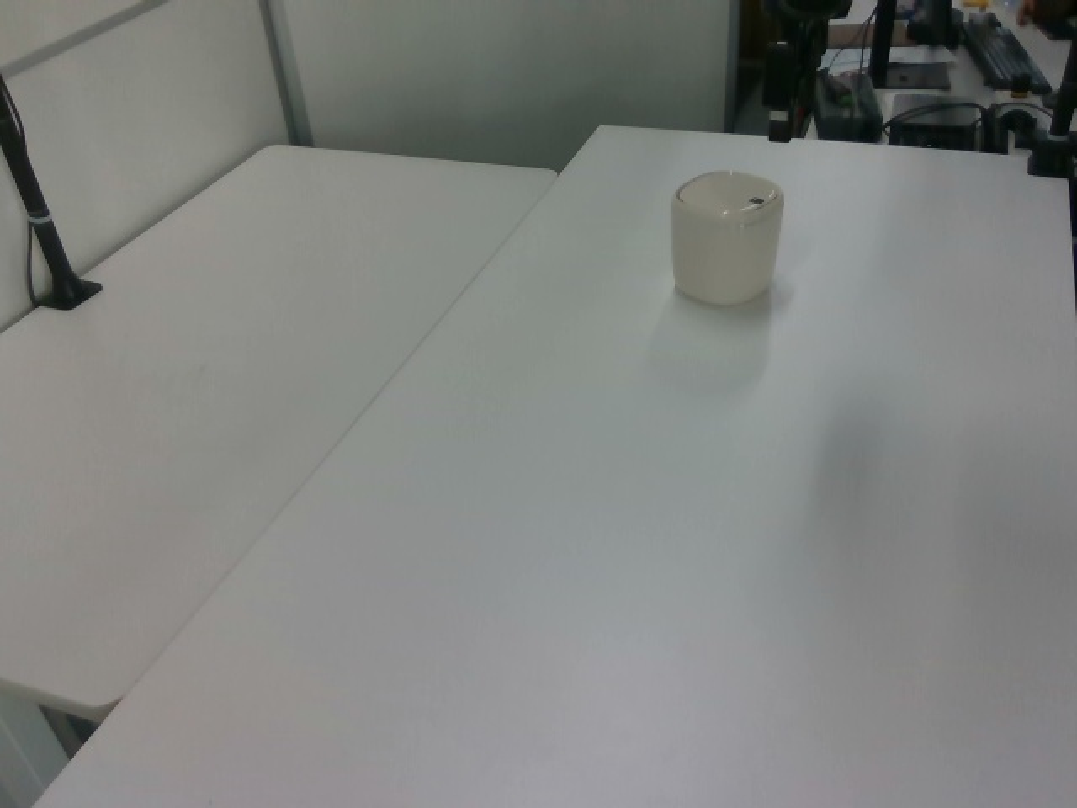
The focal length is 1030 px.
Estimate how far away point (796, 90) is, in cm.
97.2
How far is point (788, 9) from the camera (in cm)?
94.0
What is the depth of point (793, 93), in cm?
97.1
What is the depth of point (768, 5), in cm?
95.5
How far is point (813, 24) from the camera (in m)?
0.981
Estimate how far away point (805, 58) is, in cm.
96.9
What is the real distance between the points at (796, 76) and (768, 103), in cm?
4.1
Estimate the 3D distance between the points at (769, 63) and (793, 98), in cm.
4.6
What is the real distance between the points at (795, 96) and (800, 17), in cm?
7.1
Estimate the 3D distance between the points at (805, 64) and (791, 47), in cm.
4.3
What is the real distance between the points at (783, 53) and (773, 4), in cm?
5.2
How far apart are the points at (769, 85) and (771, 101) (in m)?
0.016
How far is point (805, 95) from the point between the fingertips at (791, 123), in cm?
4.6
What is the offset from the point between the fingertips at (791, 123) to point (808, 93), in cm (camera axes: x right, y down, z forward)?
2.2, -3.7, 1.9
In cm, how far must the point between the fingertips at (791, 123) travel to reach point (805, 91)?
4.7
